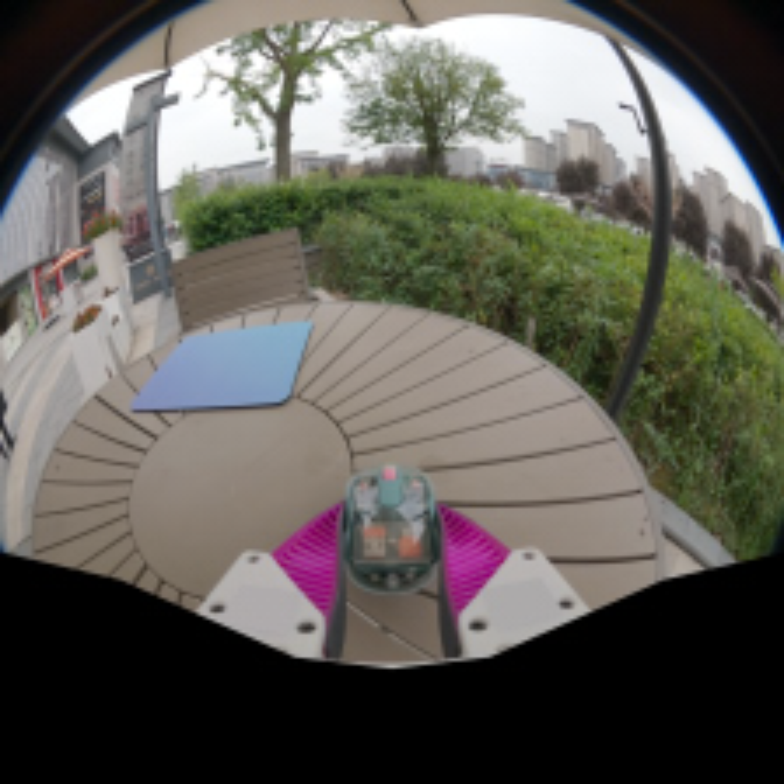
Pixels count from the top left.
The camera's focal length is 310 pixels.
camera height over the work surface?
20.9 cm
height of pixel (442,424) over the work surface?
0.0 cm
